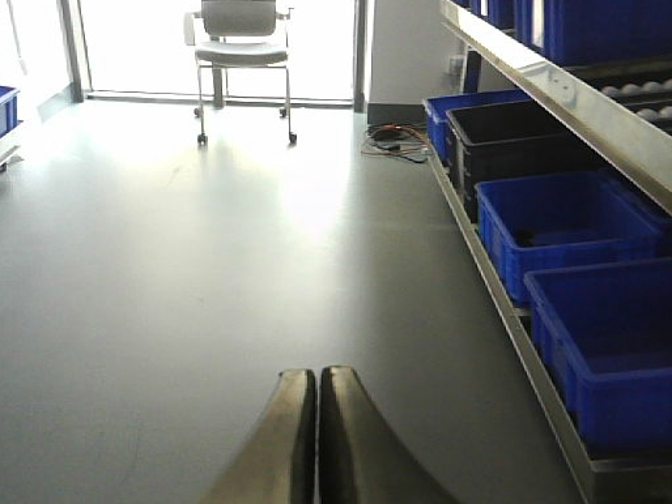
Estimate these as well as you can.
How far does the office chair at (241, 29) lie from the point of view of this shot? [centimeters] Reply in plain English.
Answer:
The depth of the office chair at (241, 29) is 342.0 cm.
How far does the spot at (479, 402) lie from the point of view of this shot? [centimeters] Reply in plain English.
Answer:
The depth of the spot at (479, 402) is 155.7 cm.
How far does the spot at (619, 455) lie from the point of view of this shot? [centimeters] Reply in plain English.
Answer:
The depth of the spot at (619, 455) is 111.6 cm.
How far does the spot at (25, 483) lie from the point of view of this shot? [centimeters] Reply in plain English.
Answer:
The depth of the spot at (25, 483) is 130.1 cm.
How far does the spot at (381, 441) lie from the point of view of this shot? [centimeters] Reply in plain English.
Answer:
The depth of the spot at (381, 441) is 9.0 cm.
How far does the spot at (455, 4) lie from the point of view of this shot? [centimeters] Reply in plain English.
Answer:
The depth of the spot at (455, 4) is 217.1 cm.
